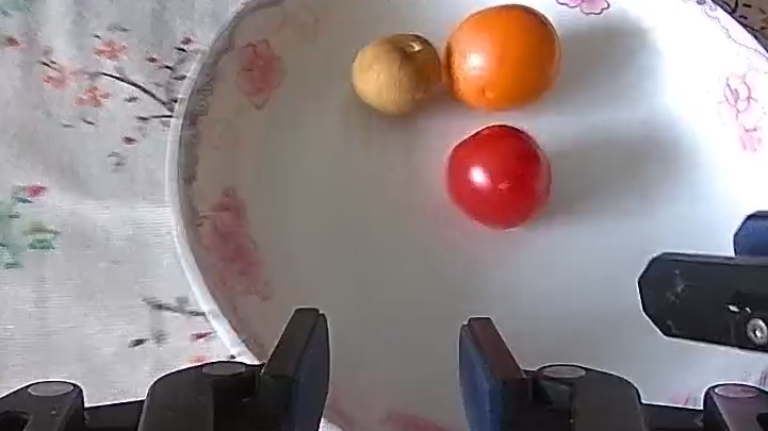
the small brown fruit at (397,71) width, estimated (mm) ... 27
